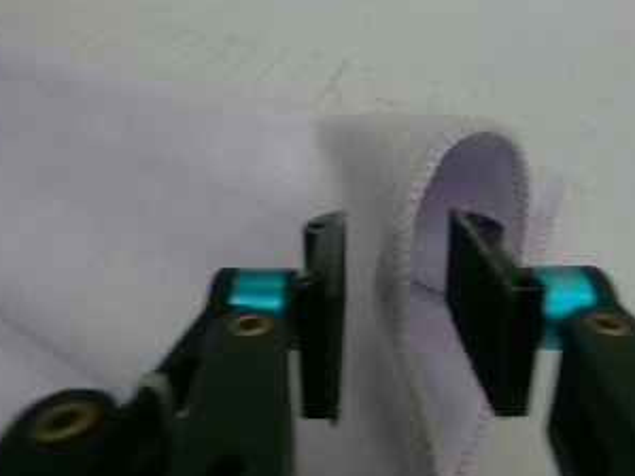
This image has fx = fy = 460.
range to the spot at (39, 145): 0.206m
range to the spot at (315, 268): 0.076m
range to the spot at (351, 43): 0.254m
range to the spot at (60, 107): 0.207m
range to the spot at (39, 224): 0.194m
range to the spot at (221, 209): 0.173m
